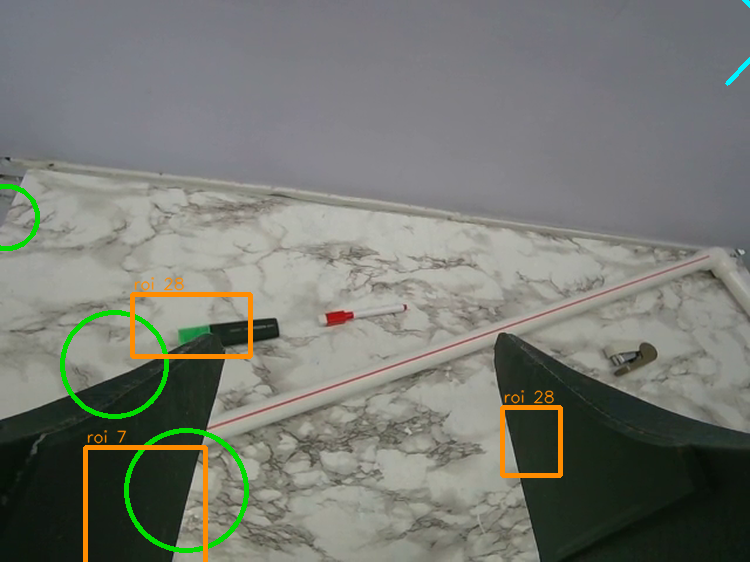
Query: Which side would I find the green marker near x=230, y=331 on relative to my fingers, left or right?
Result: left
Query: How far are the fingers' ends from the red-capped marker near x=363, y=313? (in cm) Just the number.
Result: 40.9
